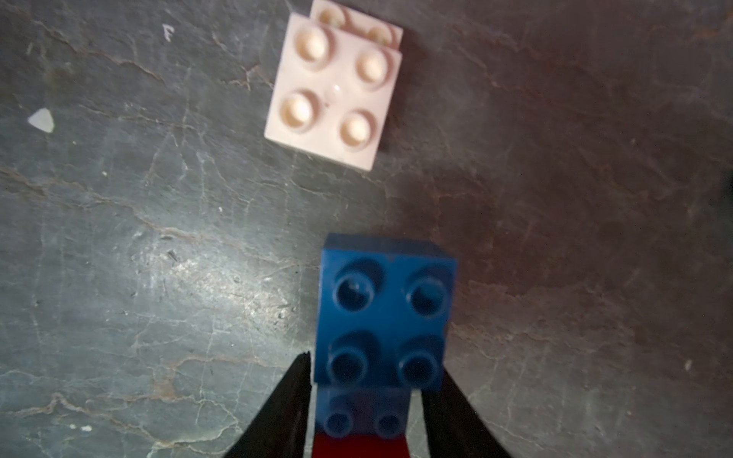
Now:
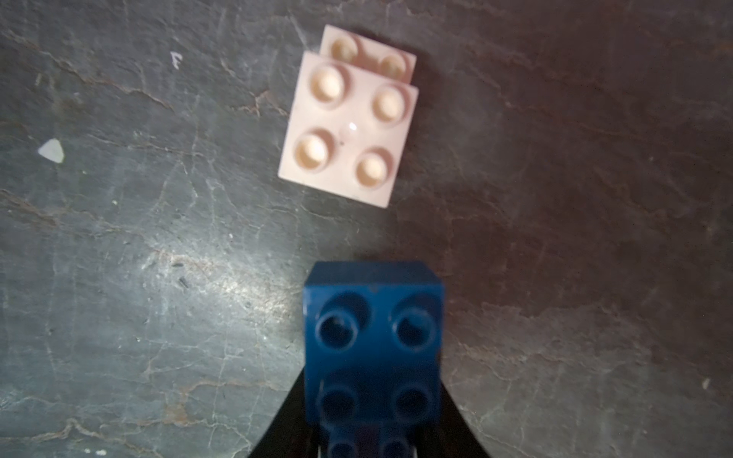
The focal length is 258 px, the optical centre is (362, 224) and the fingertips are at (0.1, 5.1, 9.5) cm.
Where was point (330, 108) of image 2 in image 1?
[315, 69]
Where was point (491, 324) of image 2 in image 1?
[478, 302]
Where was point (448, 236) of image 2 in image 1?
[436, 214]
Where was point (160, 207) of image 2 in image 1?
[150, 178]
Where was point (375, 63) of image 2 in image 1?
[362, 33]
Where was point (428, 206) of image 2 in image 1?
[416, 183]
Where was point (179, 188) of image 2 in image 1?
[169, 160]
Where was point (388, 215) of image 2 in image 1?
[377, 191]
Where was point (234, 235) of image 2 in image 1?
[224, 208]
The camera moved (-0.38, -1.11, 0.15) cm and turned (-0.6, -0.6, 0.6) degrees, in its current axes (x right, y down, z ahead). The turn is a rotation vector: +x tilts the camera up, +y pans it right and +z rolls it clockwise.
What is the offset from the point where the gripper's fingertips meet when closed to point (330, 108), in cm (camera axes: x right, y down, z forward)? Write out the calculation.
Same point in image 1: (315, 69)
Lens distortion: small
With the camera's turn undone = (315, 69) rotated by (0.6, 0.6, -0.6) degrees = (316, 66)
Parallax in y = 66 - 108 = -42 px
Pixels from centre = 66 - 224 = -158 px
Depth = (focal length * move down - pixels from centre * move ahead) / parallax = (258 * (-1.11) - (-158) * 0.15) / (-42) = (-286.38 - (-23.7)) / (-42) = -262.68 / (-42) = 6.3 cm
Right of the camera ≈ -0.8 cm
Down from the camera ≈ -2.6 cm
Offset = (right, down, depth) - fingertips = (-0.8, -2.6, 6.3) - (0.1, 5.1, 9.5) = (-0.9, -7.7, -3.2) cm
Between the fingers? no
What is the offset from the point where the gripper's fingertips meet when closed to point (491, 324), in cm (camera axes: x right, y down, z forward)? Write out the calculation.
Same point in image 1: (478, 302)
Lens distortion: small, but non-square pixels can throw off triangulation
Depth by eye ≈ 12.5 cm
Right of the camera ≈ 6.3 cm
Down from the camera ≈ 4.5 cm
Offset = (right, down, depth) - fingertips = (6.3, 4.5, 12.5) - (0.1, 5.1, 9.5) = (6.2, -0.6, 3.0) cm
Between the fingers? no
